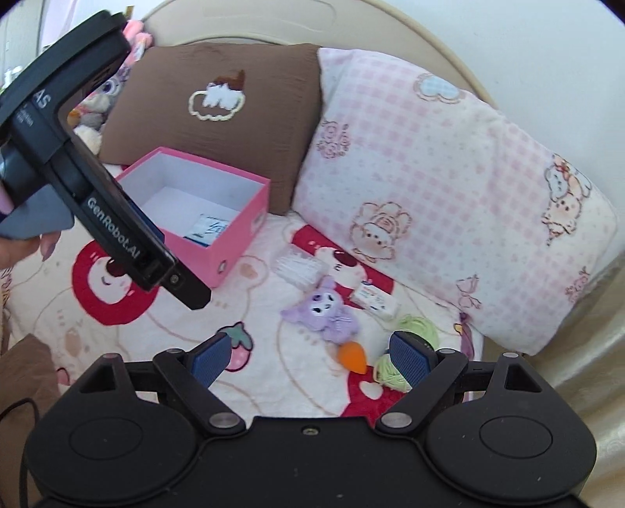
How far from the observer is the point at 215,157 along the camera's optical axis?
0.563 meters

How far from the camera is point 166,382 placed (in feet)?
0.234

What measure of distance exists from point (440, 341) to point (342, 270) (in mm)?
231

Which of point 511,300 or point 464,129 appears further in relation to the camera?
point 511,300

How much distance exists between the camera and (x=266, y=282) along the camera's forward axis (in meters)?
0.511

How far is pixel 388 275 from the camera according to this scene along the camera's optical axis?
569mm

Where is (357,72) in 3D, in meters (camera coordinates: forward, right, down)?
(0.408, 0.082, -0.339)

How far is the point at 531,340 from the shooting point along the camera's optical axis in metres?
0.481

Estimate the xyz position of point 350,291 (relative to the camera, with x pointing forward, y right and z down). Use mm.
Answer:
(535, 75, 37)

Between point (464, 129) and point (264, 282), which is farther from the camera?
point (264, 282)

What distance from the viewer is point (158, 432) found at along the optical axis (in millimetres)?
49

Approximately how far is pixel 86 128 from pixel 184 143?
37.8 cm

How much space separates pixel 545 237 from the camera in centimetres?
38.1

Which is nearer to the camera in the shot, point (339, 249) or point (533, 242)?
point (533, 242)

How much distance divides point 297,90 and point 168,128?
0.324 m

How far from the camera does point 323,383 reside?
40.8 cm

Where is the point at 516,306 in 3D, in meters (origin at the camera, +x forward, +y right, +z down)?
(0.459, 0.402, 0.069)

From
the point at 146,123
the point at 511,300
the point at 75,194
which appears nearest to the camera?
the point at 75,194

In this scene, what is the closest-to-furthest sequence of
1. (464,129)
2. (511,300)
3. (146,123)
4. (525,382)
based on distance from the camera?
(525,382), (464,129), (511,300), (146,123)

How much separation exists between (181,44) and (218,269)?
695 mm

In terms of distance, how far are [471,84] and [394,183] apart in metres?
0.252

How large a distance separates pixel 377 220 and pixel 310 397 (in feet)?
1.088

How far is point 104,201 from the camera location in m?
0.098
